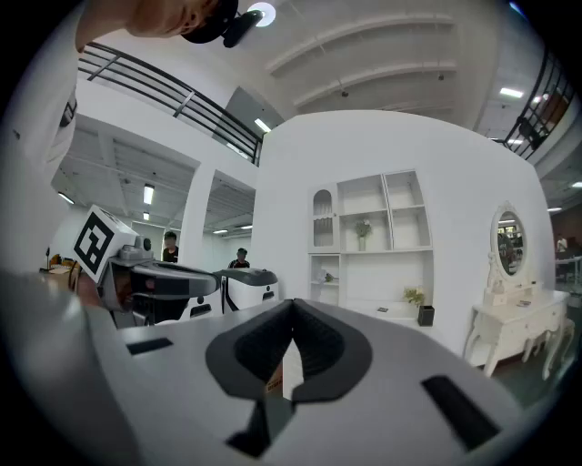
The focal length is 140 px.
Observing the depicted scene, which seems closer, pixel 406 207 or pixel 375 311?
pixel 406 207

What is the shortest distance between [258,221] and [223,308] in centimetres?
131.3

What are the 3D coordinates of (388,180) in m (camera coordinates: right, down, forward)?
(0.832, -0.464, 1.013)

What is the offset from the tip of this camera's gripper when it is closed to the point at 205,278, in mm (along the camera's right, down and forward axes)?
(-102, 3, 44)

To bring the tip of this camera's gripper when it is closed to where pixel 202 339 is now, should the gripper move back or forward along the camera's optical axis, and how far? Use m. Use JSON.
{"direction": "back", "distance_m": 0.062}

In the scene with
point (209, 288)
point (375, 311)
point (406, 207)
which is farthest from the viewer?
point (375, 311)

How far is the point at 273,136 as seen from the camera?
2335 millimetres

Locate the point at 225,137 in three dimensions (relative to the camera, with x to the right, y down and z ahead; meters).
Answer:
(-1.238, -1.768, 2.080)

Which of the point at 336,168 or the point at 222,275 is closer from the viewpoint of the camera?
the point at 222,275

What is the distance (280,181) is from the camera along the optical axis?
1.957 m

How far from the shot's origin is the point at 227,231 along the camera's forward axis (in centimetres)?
558.7

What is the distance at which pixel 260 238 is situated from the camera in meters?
2.000

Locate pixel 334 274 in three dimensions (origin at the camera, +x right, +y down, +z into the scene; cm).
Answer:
(40.8, 40.5, 131.0)

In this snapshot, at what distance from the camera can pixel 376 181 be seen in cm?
109.7

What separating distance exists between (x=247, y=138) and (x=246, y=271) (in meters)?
2.600

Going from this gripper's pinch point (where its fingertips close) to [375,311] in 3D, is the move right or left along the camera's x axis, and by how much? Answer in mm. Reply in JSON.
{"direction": "right", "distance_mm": 705}

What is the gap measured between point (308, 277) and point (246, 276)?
571 millimetres

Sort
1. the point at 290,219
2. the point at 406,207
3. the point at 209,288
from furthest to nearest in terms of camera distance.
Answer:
1. the point at 290,219
2. the point at 406,207
3. the point at 209,288

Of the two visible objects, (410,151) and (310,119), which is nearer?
(410,151)

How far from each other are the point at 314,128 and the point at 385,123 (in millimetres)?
1013

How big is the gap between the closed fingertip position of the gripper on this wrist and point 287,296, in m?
1.623

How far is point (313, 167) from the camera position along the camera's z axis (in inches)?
65.51

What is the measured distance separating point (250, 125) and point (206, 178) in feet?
10.667

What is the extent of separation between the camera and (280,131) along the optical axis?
2.245 metres

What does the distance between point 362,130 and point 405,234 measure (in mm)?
1332

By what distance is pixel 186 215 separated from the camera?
1.394 m

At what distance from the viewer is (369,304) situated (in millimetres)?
1068
